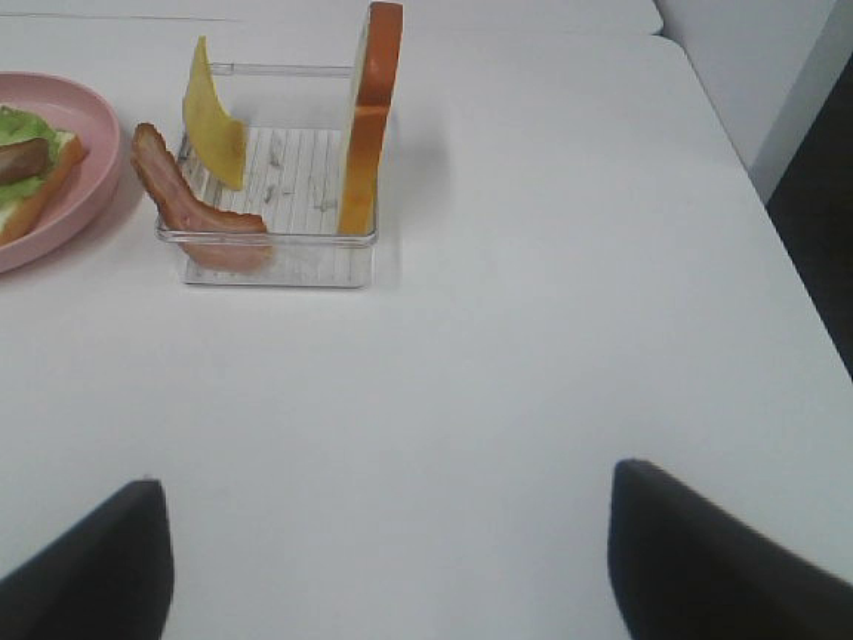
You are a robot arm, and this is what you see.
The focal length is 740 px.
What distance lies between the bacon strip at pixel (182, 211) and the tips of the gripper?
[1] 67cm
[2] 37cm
2
